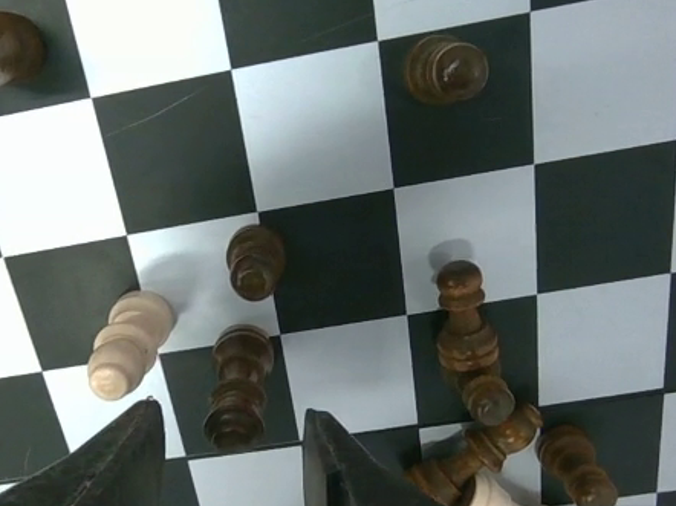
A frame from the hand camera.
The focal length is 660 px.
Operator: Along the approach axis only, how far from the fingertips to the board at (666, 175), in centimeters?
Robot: 5.7 cm or so.
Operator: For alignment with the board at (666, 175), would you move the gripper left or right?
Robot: Right.
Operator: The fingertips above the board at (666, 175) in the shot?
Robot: No.
